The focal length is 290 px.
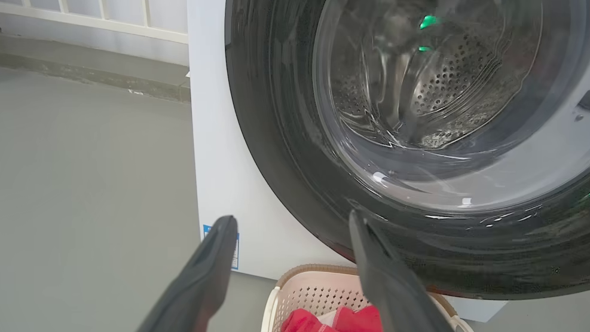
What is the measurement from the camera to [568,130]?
1.120 ft

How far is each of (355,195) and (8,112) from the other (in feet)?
3.722

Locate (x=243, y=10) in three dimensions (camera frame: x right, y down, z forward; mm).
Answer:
(-49, -149, 281)

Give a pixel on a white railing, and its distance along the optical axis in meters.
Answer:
(67, 17), 1.062 meters

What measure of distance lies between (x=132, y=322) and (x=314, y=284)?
0.963 ft

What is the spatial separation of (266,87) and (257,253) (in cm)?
30.7

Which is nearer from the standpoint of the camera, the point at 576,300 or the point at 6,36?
the point at 576,300

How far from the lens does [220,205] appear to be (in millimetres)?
467

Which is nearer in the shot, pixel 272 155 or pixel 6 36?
pixel 272 155

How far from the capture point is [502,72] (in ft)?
1.116

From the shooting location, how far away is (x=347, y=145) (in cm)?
39.2

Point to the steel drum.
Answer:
[445, 79]

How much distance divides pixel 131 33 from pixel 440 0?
3.659ft

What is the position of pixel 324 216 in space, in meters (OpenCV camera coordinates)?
(0.040, 0.068, 0.389)

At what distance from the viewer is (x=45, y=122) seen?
896mm

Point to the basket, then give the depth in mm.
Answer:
(307, 294), 458 mm

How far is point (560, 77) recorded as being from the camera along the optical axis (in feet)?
1.020

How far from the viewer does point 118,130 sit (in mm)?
925

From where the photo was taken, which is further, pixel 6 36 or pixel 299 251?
pixel 6 36

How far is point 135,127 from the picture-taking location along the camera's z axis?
37.57 inches
